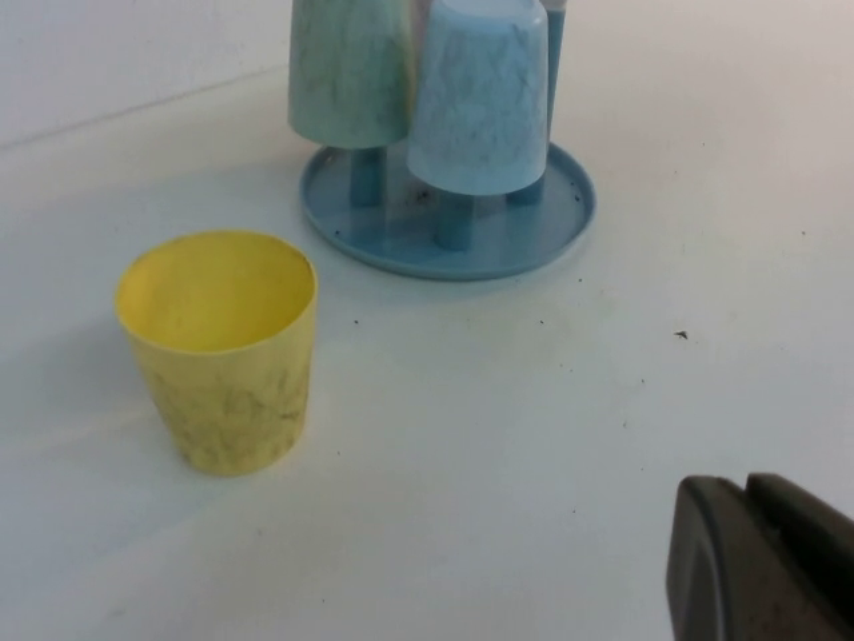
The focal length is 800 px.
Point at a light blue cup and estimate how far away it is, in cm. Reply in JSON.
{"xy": [478, 139], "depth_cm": 40.3}
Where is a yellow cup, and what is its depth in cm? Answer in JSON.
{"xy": [215, 307], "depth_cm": 34.4}
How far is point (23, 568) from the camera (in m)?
0.308
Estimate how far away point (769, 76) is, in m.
0.663
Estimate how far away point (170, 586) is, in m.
0.304
